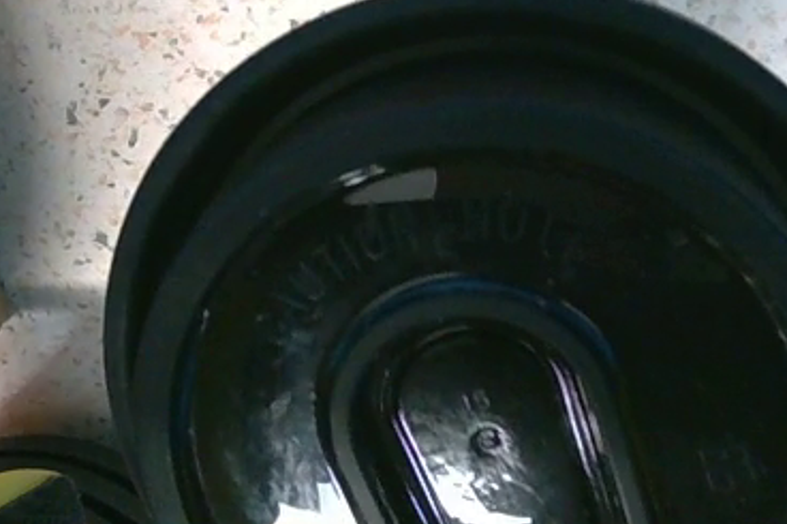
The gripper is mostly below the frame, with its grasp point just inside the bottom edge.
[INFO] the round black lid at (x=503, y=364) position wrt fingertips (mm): right 2, up 22 and back 3
